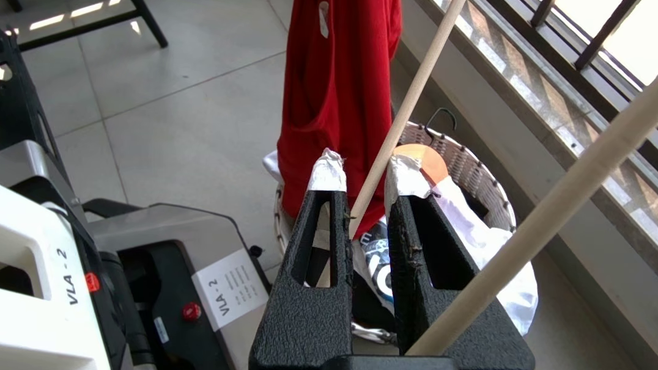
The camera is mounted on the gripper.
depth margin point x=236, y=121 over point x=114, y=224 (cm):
40.0
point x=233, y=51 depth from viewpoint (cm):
125.3
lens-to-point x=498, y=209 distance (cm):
63.6
